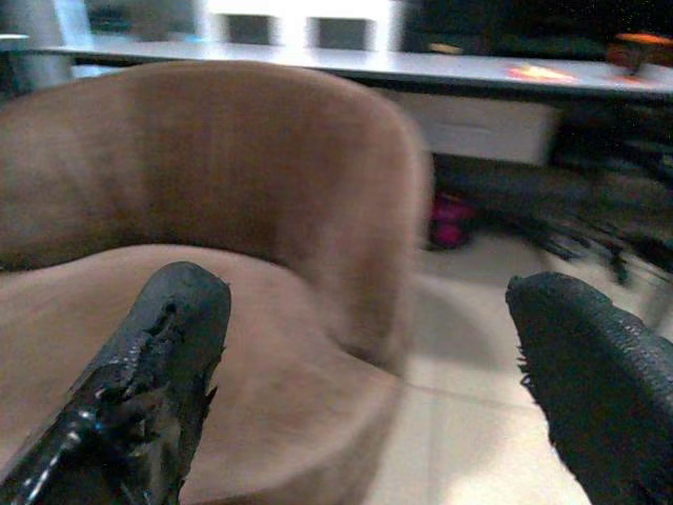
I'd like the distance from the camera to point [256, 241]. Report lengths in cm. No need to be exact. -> 82 cm
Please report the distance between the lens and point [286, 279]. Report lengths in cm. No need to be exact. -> 77 cm
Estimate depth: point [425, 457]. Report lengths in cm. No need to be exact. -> 88 cm
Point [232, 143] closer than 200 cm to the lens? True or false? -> true
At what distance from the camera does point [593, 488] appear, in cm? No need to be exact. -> 8 cm
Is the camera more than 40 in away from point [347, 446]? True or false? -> false
